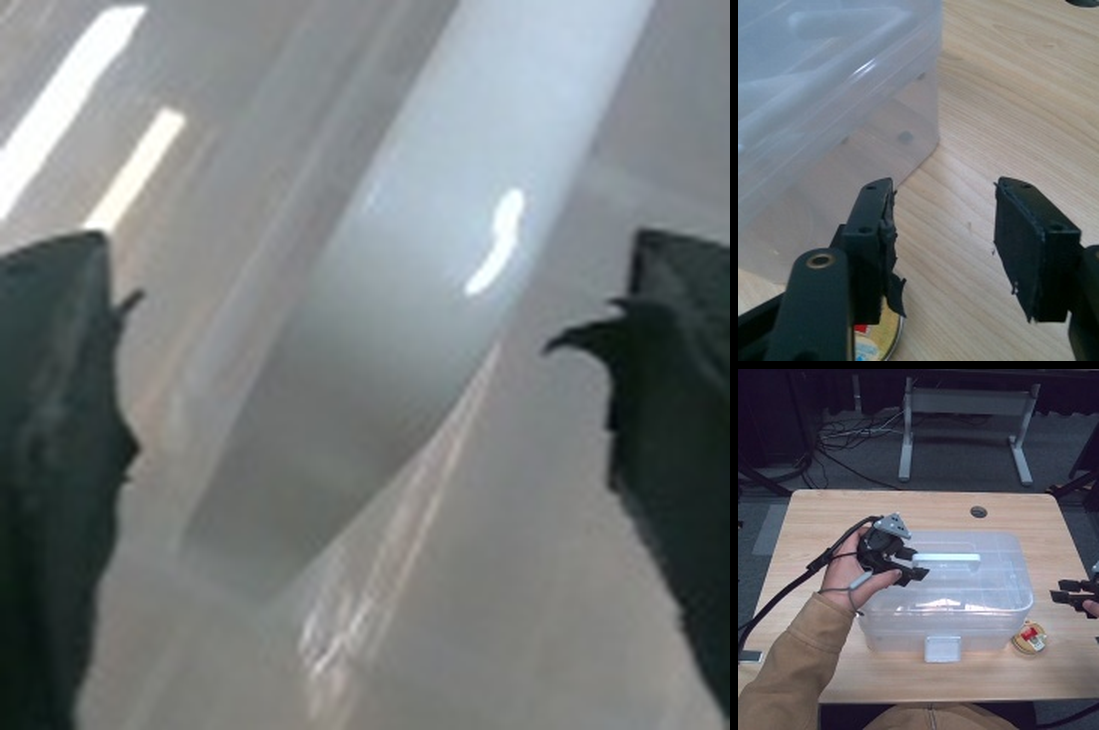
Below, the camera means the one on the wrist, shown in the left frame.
Prompt: i need the depth for the spot at pixel <147, 42>
Roughly is fine.
Response: Roughly 15 inches from the viewpoint.

Prompt: i need the depth for the spot at pixel <388, 623>
Roughly is fine.
Response: Roughly 12 inches from the viewpoint.

Prompt: i need the depth for the spot at pixel <77, 36>
Roughly is fine.
Response: Roughly 15 inches from the viewpoint.

Prompt: i need the depth for the spot at pixel <123, 594>
Roughly is fine.
Response: Roughly 11 inches from the viewpoint.

Prompt: i need the depth for the spot at pixel <341, 693>
Roughly is fine.
Response: Roughly 11 inches from the viewpoint.

